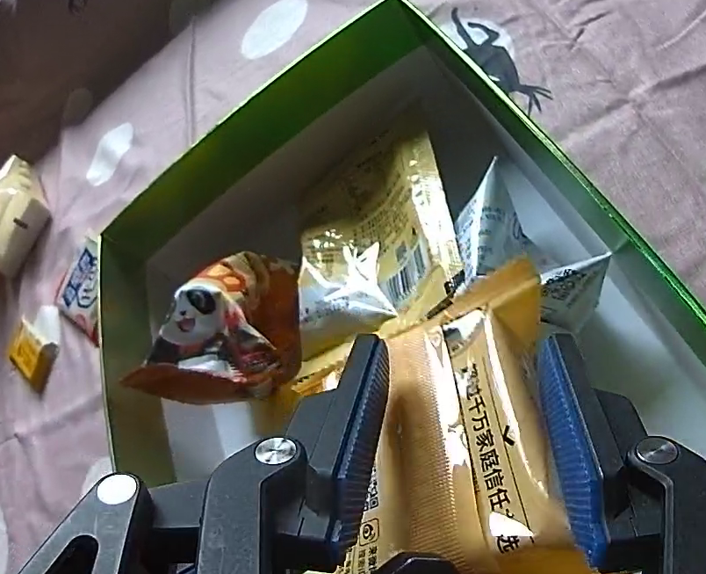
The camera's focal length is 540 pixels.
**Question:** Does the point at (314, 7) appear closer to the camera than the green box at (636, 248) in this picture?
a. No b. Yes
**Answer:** a

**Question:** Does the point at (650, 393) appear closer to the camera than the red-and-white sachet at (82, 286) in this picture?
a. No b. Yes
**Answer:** b

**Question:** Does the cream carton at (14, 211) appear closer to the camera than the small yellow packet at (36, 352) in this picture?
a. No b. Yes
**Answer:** a

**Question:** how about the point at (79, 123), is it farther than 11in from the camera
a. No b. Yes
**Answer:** b

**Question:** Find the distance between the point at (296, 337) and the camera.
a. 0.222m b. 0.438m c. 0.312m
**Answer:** a

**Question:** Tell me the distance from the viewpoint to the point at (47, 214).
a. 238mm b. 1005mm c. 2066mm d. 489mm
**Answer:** d

